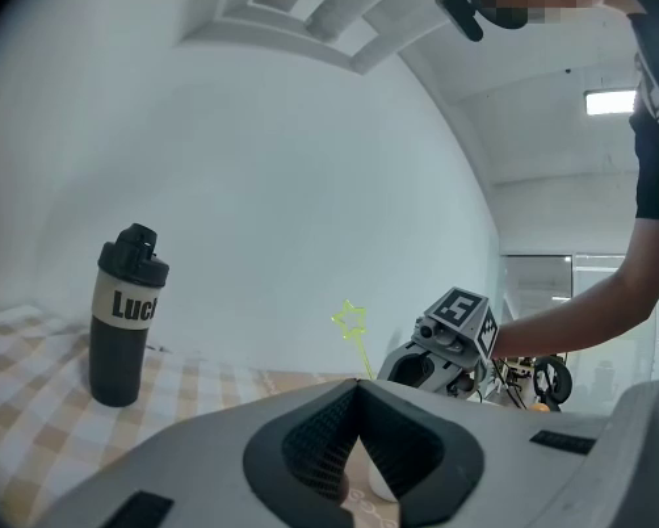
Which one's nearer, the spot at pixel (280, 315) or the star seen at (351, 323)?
Of the two, the spot at pixel (280, 315) and the star seen at (351, 323), the one nearest the camera is the spot at pixel (280, 315).
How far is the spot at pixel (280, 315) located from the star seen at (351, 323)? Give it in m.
The spot at pixel (280, 315) and the star seen at (351, 323) are 0.236 m apart.
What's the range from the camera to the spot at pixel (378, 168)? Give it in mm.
Along the camera's viewing axis, the spot at pixel (378, 168) is 696 mm out.
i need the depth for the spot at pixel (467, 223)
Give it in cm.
The z-distance from the camera to the spot at pixel (467, 223) is 124.0 cm.
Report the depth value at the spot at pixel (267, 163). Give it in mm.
The z-distance from the camera to the spot at pixel (267, 163) is 474 mm.
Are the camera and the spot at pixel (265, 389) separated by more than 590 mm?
no
